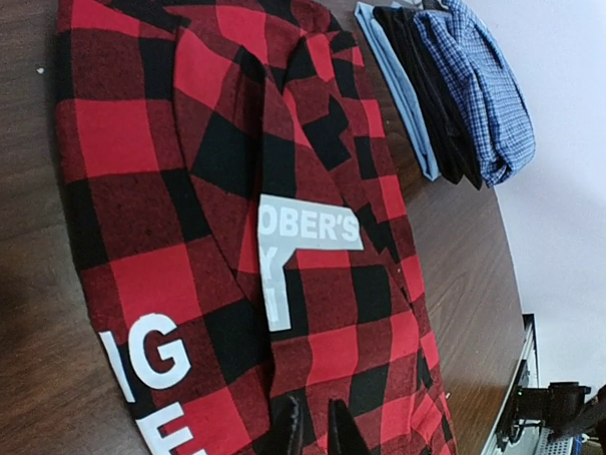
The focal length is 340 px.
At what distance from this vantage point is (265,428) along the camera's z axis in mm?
165

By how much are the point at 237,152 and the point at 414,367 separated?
21.1cm

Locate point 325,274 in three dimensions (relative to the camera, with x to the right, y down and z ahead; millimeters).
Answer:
(13, 27, 193)

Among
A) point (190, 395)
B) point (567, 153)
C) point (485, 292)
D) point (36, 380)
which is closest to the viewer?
point (36, 380)

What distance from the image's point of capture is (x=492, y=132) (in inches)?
12.11

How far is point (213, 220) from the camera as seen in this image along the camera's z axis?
169mm

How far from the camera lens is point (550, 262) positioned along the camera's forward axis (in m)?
0.56

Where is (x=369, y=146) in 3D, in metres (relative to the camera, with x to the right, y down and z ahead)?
(0.057, -0.070, 0.282)

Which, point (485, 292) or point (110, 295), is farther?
point (485, 292)

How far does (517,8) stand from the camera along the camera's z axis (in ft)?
1.47

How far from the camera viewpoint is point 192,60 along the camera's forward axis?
16.3 cm

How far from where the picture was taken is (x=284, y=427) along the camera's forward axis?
7.3 centimetres

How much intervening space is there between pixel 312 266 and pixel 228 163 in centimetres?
7.3

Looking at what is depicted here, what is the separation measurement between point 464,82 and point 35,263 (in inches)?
14.65

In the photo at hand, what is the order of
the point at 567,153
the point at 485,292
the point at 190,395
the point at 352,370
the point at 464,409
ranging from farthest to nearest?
1. the point at 567,153
2. the point at 485,292
3. the point at 464,409
4. the point at 352,370
5. the point at 190,395

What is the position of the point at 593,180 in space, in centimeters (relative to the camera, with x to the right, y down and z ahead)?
(53.4, -9.2, 45.8)

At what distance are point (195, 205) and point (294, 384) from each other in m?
0.11

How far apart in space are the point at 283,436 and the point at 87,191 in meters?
0.12

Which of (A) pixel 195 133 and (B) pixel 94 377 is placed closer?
(B) pixel 94 377

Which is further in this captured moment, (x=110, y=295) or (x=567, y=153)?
(x=567, y=153)

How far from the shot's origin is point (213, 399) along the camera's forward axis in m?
0.15

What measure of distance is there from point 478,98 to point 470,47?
7.9 cm

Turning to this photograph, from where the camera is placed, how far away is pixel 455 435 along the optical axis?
0.33 meters
